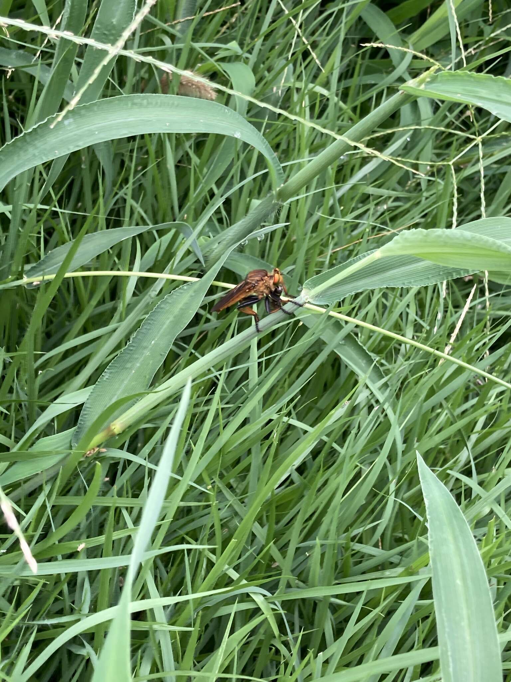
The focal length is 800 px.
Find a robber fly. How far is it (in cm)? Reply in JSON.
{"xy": [256, 293], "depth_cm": 28.5}
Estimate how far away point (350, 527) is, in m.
0.283
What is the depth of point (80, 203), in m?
0.326
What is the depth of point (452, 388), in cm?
31.3
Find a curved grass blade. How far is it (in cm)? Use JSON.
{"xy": [144, 352], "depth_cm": 25.1}
